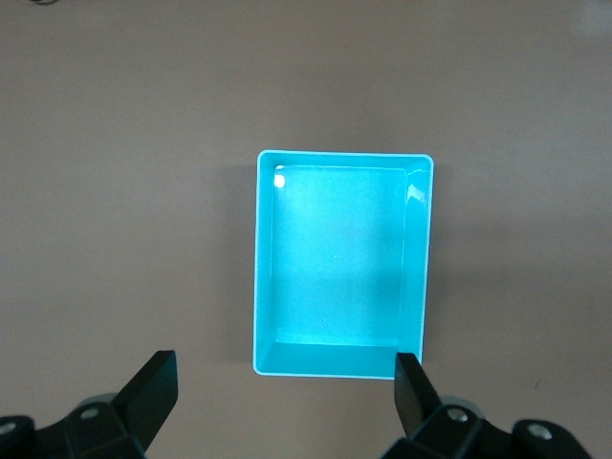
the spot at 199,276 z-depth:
62.5 cm.
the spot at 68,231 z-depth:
62.1 cm.
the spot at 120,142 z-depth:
60.9 cm.
